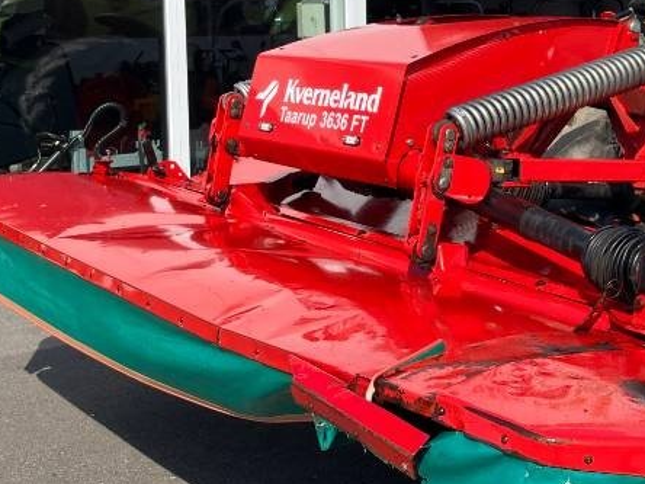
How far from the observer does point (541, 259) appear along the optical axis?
136 inches

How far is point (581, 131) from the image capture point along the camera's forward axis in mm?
4606

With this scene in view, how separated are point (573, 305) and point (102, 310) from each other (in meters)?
1.33

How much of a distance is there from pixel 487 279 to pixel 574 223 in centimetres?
29

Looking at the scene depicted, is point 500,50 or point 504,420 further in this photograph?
point 500,50

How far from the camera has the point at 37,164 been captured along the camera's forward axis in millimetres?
7166

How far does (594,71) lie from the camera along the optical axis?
3.26 meters

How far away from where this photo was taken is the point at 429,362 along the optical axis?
2594 mm

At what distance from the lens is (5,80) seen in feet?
26.3

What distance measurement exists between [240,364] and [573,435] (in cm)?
104

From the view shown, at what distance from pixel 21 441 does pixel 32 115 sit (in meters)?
4.14

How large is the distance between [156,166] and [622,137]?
2.07m

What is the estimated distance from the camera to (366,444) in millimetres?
2444

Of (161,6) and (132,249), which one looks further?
(161,6)

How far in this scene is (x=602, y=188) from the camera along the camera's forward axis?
165 inches

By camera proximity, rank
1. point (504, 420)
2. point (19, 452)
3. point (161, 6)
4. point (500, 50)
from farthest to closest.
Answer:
point (161, 6) → point (19, 452) → point (500, 50) → point (504, 420)

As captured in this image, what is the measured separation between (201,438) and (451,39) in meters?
1.65

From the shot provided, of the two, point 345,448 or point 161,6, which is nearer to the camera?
point 345,448

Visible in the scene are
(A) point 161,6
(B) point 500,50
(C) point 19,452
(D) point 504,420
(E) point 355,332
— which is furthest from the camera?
(A) point 161,6

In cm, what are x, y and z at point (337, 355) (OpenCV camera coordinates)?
(4, 25, 274)

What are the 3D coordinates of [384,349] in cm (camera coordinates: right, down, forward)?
(14, 24, 275)

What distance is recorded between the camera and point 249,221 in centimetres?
422

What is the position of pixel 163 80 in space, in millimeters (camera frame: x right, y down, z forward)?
(-1055, -1080, 8197)
